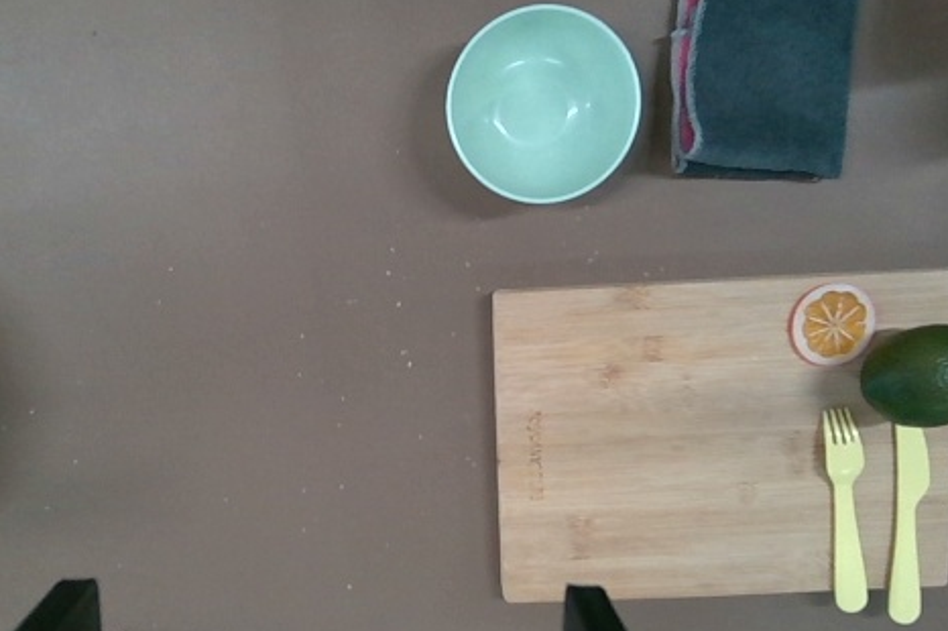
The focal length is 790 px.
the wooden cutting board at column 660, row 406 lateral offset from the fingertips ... 20.6 cm right
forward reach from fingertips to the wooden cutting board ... 39.2 cm
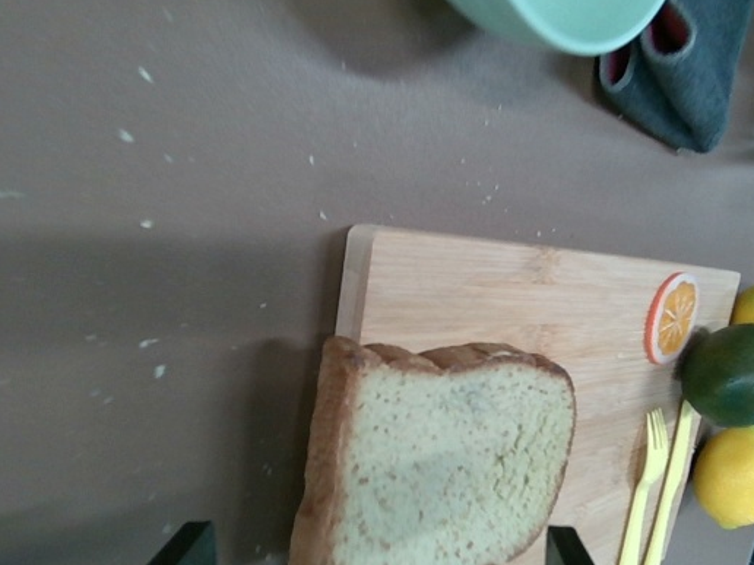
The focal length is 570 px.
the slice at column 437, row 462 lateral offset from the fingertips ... 1.7 cm right
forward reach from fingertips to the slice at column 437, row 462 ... 5.8 cm
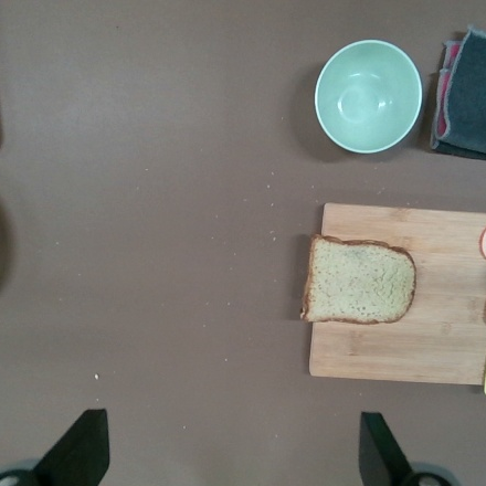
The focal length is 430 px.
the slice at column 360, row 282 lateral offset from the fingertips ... 13.6 cm right
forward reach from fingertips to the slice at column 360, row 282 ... 38.9 cm
